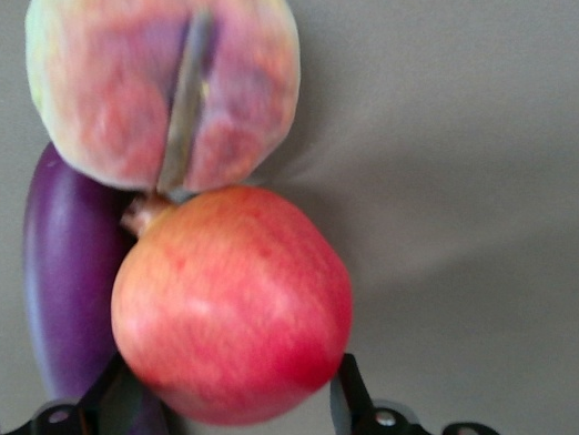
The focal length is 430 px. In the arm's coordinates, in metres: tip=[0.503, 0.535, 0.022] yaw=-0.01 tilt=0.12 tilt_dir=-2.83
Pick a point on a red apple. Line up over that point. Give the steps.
Red apple: pixel (232, 302)
Spot straight below the gripper: (237, 371)
Gap right in the image ≈ 0.007 m
Gap up in the image ≈ 0.043 m
Image right, in the arm's axes = (cos(yaw), sin(yaw)) = (cos(-0.01), sin(-0.01)) = (1.000, -0.010)
Image up, in the arm's axes = (-sin(yaw), cos(yaw)) = (0.010, 1.000)
Move = gap right · image right + gap up · image up = 0.007 · (1.000, -0.010) + 0.043 · (0.010, 1.000) = (0.007, 0.043) m
Target = tip + move = (0.503, 0.535) + (0.007, 0.043) = (0.510, 0.578) m
Distance to move = √(0.007² + 0.043²) = 0.044 m
Lined up before the move (within 0.02 m)? 0.044 ≥ 0.02, so no
